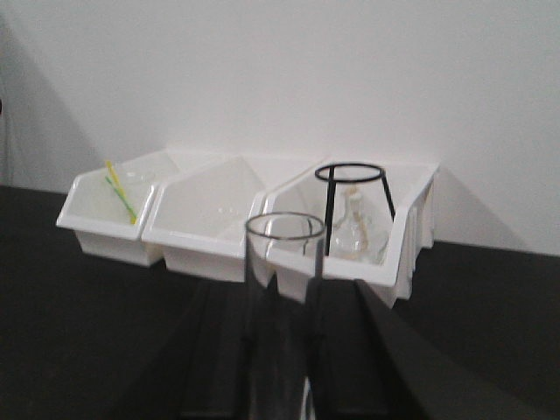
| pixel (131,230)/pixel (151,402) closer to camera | pixel (151,402) |
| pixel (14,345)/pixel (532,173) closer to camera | pixel (14,345) |
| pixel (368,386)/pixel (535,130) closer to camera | pixel (368,386) |
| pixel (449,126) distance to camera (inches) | 22.1 |
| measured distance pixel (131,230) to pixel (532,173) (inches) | 19.8 |
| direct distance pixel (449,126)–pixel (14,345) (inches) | 21.9 |
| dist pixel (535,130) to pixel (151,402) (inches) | 22.2 |
